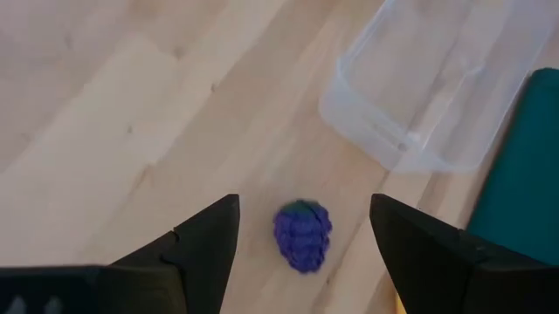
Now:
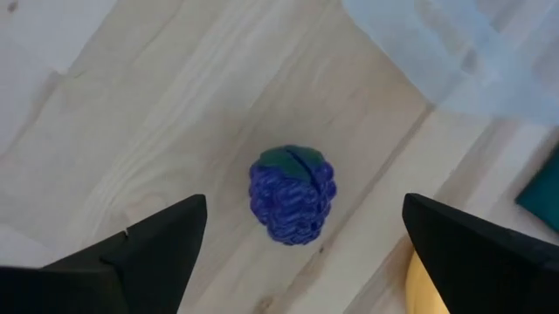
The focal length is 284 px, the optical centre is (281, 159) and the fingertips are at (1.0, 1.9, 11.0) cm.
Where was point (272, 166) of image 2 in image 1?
[290, 209]
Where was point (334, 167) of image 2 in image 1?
[329, 210]
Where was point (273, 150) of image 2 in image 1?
[289, 200]
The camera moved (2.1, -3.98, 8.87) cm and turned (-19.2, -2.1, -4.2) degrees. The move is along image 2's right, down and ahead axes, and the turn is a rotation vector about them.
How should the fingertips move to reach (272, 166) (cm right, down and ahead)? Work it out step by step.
Match in image 1: (290, 209)
Lens distortion: small
With the camera's turn undone = (290, 209) rotated by (19.2, 2.1, 4.2) degrees = (300, 114)
Disparity in y = 114 − 166 = -52 px
Pixels from centre = 114 − 159 = -45 px
Depth = (focal length × move down − pixels from centre × move ahead) / disparity = (284 × (-3.98) − (-45) × 8.87) / (-52) = (-1130.32 − (-399.15)) / (-52) = -731.17 / (-52) = 14.1 cm
Right of the camera = (x − centre x) × depth / focal length = (272 − 281) × 14.1 / 284 = -0.4 cm
Down from the camera = (y − centre y) × depth / focal length = (166 − 159) × 14.1 / 284 = 0.3 cm
From the fingertips = (right, down, depth) − fingertips = (-0.4, 0.3, 14.1) − (1.0, 1.9, 11.0) = (-1.4, -1.6, 3.1) cm
Between the fingers? no
